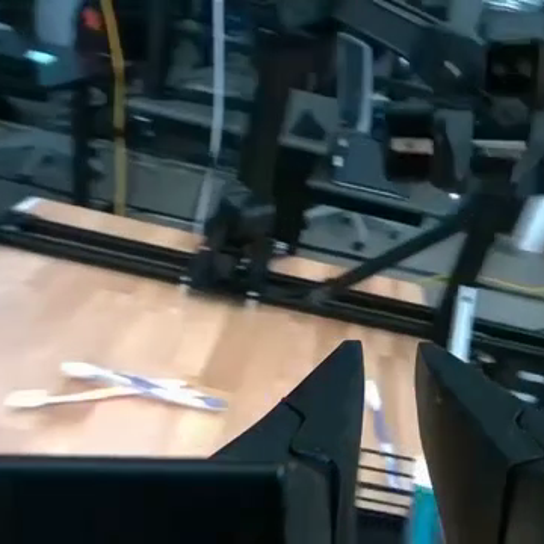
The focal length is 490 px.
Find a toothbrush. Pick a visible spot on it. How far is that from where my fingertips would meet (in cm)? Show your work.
Where the fingertips would meet: pixel (386, 362), depth ≈ 11.0 cm
Toothbrush: pixel (157, 390), depth ≈ 58.3 cm
Forward = object depth − fingertip depth = 58.3 − 11.0 = 47.3 cm
Right of the fingertips ≈ -23.0 cm
Down from the fingertips ≈ 11.7 cm
Distance = √(forward² + right² + down²) = √(47.3² + (-23.0)² + 11.7²) = 53.9 cm
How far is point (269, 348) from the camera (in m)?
0.708
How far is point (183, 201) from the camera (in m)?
2.959
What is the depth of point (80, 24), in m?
2.748
